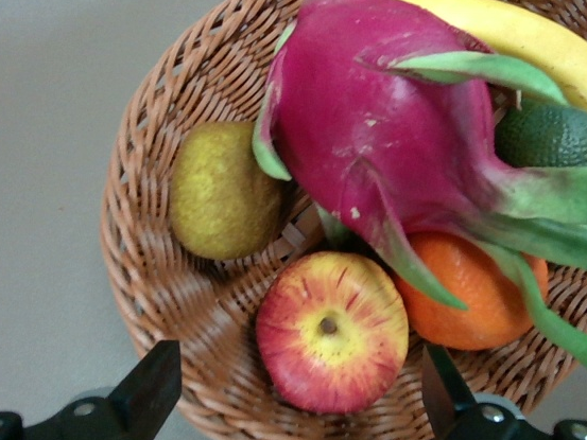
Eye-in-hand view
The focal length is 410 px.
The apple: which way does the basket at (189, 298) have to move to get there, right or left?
right
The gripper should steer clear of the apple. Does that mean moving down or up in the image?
down
